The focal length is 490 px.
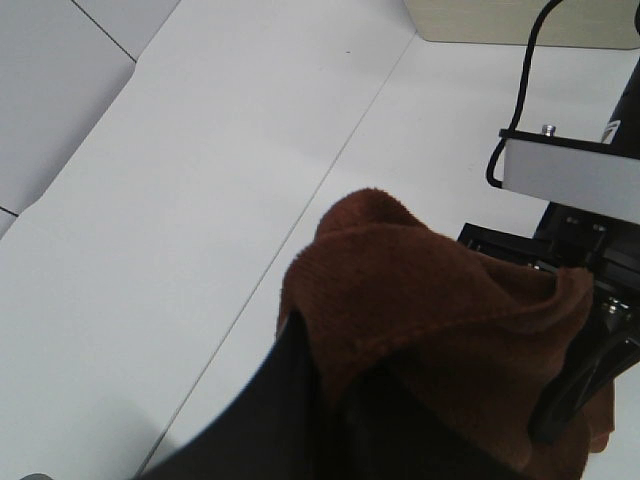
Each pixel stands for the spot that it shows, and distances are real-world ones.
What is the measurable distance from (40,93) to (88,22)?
0.167 meters

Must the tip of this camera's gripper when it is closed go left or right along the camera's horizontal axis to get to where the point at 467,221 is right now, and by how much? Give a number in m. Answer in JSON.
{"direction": "right", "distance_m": 0.183}

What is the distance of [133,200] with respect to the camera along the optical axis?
2.930 ft

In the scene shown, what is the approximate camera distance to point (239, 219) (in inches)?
30.18

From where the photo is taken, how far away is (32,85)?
0.945m

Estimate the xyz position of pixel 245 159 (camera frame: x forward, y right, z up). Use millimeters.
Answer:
(815, -120, 97)

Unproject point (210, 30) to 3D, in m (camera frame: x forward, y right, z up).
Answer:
(1.015, -0.220, 0.384)

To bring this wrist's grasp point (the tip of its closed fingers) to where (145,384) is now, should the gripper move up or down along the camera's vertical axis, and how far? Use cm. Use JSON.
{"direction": "down", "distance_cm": 20.5}

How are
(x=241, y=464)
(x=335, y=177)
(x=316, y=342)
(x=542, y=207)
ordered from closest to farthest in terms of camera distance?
(x=241, y=464) < (x=316, y=342) < (x=542, y=207) < (x=335, y=177)

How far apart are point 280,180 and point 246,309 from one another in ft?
0.673

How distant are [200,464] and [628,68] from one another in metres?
0.695

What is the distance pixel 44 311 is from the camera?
0.868m

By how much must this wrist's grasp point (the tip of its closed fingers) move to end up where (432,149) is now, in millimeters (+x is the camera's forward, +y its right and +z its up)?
(550, 155, 125)

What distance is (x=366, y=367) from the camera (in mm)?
90

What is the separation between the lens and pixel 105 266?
85.0cm

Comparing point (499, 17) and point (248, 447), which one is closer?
point (248, 447)

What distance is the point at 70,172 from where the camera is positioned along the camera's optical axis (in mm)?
1017

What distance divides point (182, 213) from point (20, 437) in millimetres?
422

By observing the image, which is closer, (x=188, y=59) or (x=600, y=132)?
(x=600, y=132)

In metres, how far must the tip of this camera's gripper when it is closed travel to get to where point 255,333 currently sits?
0.568

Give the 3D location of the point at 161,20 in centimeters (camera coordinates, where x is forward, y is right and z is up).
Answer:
(109.3, -34.4, 43.4)

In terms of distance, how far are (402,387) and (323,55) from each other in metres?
0.815

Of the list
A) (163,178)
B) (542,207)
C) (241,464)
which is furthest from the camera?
(163,178)

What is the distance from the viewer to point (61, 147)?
1.032m

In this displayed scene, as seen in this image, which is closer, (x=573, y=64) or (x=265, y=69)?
(x=573, y=64)

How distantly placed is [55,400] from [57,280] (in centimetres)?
21.6

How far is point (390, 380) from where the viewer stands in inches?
3.37
